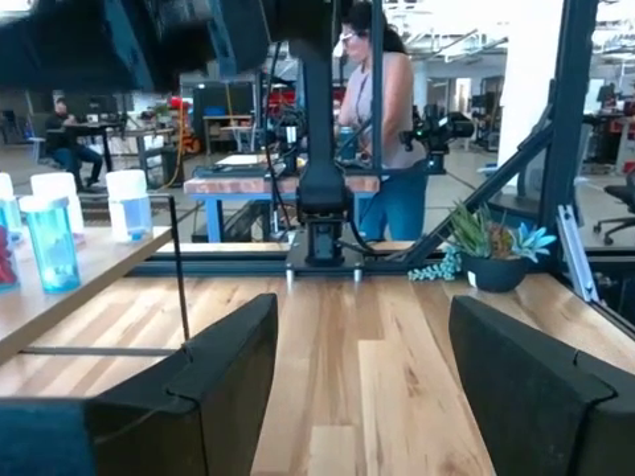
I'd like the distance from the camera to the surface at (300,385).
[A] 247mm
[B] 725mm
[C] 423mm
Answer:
C
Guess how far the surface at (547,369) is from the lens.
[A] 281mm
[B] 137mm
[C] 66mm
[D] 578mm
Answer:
C
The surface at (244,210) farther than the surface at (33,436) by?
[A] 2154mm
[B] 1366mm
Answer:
A
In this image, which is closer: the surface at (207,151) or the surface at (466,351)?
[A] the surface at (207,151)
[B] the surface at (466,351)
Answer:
B
